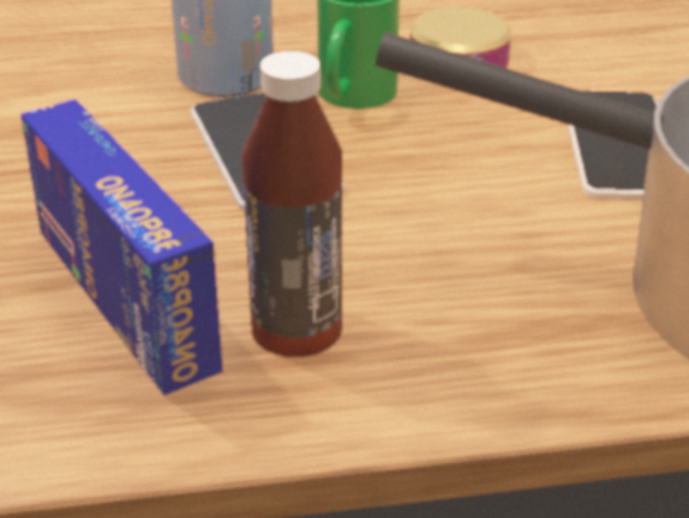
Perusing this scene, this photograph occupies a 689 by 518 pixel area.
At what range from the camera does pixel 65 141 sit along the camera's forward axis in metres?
0.701

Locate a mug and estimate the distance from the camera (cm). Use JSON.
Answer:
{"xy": [355, 38], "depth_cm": 88.9}

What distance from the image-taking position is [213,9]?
0.890 metres

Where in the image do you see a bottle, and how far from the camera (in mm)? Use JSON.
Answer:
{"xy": [293, 213], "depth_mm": 623}

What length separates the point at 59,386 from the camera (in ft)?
2.169

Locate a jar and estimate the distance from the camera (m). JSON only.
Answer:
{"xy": [221, 11], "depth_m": 0.891}

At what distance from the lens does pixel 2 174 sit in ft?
2.771

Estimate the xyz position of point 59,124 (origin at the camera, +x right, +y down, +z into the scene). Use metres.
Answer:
(-0.175, -0.082, 0.718)

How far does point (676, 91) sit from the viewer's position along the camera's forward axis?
0.711 meters

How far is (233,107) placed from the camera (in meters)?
0.910

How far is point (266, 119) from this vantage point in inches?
23.97

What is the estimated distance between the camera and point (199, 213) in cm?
80.4

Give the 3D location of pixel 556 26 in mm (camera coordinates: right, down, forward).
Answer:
(191, -210, 1053)
